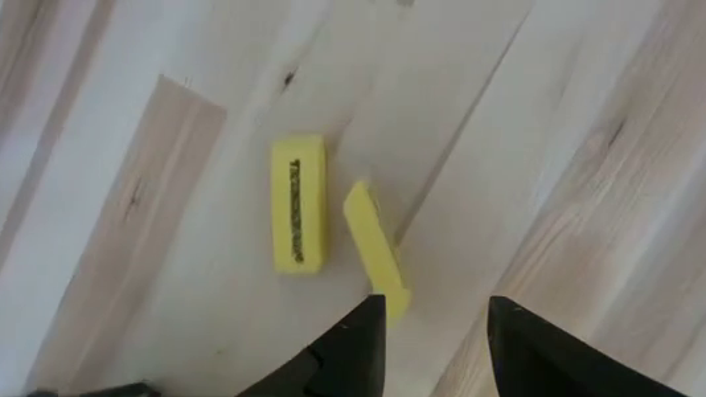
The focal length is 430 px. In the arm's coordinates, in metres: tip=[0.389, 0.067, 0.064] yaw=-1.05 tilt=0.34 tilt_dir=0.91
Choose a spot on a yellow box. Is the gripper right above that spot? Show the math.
Yellow box: pixel (298, 163)
Spot straight below the gripper: (445, 275)
Offset right in the picture ≈ -0.061 m
Offset up in the picture ≈ 0.046 m
Picture right, in the arm's axes = (cos(yaw), sin(yaw)) = (cos(-1.05), sin(-1.05)) = (0.498, -0.867)
Picture up, in the arm's axes = (-sin(yaw), cos(yaw)) = (0.867, 0.498)
Move = offset right × picture right + offset up × picture up = -0.061 × (0.498, -0.867) + 0.046 × (0.867, 0.498) = (0.010, 0.076) m
Goal = tip + move = (0.389, 0.067) + (0.010, 0.076) = (0.399, 0.143) m
Distance to move = √(0.010² + 0.076²) = 0.077 m
Lined up (within 0.02 m)? 0.077 ≥ 0.02, so no
